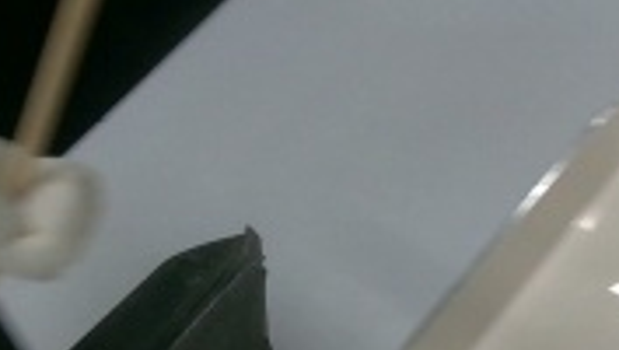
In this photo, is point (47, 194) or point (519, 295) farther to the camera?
point (519, 295)

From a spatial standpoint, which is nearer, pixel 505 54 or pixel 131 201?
pixel 505 54

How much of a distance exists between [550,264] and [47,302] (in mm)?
254

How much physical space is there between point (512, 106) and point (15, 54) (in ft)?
2.12

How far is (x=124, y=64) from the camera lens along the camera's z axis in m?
0.74

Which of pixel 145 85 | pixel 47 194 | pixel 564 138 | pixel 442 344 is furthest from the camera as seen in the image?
pixel 145 85

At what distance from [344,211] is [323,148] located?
4.5 cm

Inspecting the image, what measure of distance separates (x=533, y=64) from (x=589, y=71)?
0.03 meters

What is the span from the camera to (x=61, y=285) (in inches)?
15.43

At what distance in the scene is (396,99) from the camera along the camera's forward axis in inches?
13.40

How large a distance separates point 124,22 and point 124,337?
68.9cm

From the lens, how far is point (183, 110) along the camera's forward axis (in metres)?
0.44

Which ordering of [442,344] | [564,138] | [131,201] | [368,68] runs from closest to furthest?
[442,344]
[564,138]
[368,68]
[131,201]

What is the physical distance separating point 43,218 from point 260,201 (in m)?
0.22

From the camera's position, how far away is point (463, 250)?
0.26 meters

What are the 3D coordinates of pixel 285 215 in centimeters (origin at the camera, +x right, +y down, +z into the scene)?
(-0.9, 1.7, 33.0)

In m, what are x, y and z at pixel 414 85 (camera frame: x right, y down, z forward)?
(0.048, -0.039, 0.340)

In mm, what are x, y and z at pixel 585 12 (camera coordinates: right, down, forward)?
(115, -68, 308)

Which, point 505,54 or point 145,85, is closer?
point 505,54

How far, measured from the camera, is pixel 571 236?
23.7 cm

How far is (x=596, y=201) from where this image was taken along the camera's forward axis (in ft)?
0.79

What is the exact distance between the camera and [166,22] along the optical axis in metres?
0.75

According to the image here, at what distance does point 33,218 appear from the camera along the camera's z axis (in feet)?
0.42
